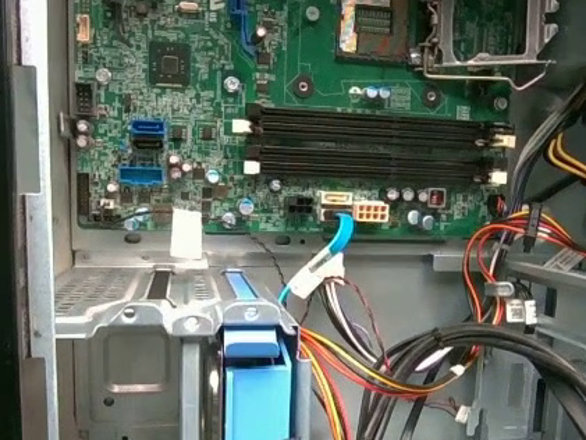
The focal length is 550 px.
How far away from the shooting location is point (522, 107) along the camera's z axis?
0.348 metres

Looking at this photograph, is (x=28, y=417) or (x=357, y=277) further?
(x=357, y=277)

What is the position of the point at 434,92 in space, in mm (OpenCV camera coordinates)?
(83, -73, 327)

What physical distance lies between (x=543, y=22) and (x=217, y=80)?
18.1 cm

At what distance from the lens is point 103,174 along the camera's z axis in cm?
29.4

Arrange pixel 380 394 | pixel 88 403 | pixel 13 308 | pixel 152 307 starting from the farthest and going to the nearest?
pixel 88 403 > pixel 380 394 > pixel 152 307 > pixel 13 308

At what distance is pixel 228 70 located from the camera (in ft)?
1.000

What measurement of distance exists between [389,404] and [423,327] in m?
0.079

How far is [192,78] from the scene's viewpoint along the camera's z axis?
30.2cm

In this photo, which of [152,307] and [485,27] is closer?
[152,307]

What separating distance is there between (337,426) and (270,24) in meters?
0.214

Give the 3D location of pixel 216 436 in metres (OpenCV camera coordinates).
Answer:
(-0.025, 0.071, 0.175)

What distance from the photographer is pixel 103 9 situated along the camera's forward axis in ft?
0.959

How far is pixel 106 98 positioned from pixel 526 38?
9.11 inches

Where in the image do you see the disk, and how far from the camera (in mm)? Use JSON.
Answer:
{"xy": [256, 379], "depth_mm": 171}

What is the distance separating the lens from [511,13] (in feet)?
1.068

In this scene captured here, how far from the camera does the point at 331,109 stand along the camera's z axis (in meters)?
0.316

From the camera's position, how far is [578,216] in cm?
36.4
